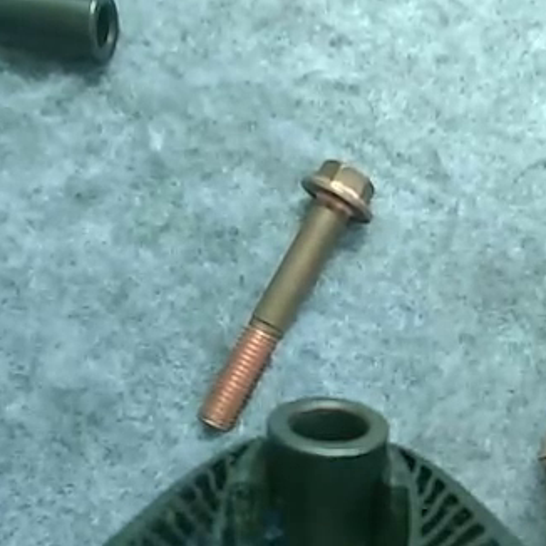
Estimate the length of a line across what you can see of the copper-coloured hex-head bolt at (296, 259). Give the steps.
True size ≈ 7.2 cm
Edge pixels: (204, 400), (356, 169)
Apparent size = sqrt((356 - 204)^2 + (400 - 169)^2) = 277 px
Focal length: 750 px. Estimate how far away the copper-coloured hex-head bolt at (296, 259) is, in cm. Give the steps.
Depth = focal length * true size / apparent size = 750 * 7.2 / 277 = 19.5 cm
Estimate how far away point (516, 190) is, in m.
0.208
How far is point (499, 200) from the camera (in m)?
0.208
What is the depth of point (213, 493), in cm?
11.2
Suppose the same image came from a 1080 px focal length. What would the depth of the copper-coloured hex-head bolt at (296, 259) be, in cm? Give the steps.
Depth = focal length * true size / apparent size = 1080 * 7.2 / 277 = 28.1 cm
